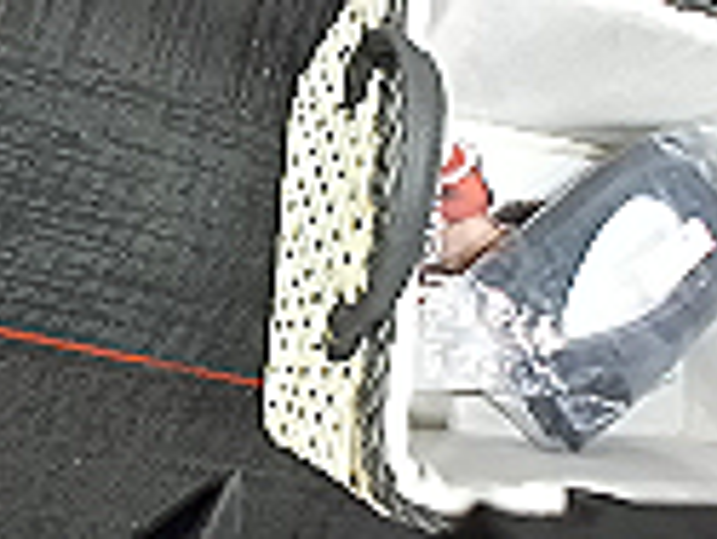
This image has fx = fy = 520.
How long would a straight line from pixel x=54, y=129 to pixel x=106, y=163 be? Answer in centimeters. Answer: Looks like 3.9 centimeters.
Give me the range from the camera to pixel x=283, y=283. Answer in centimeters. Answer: Looks like 34.7 centimeters.
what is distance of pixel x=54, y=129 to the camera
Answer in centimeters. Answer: Close to 32.8 centimeters.
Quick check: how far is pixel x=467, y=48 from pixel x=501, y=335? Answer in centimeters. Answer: I'd say 18.6 centimeters.
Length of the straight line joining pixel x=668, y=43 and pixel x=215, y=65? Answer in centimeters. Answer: I'd say 29.5 centimeters.
